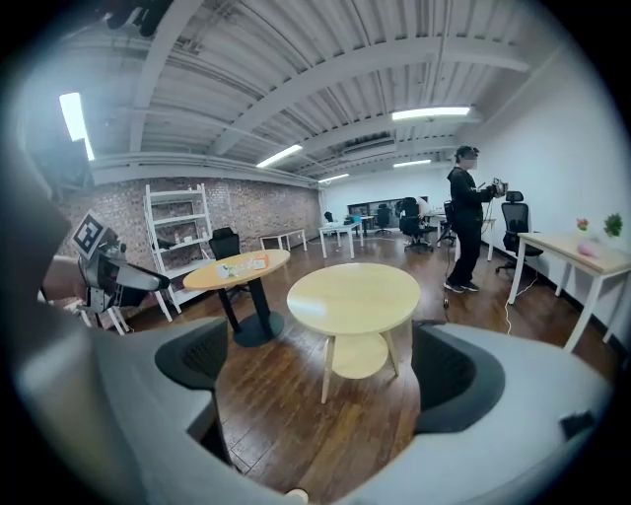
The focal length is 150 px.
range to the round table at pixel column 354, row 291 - 61 cm
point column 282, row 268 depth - 333 cm
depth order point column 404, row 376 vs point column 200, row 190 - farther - Point column 200, row 190
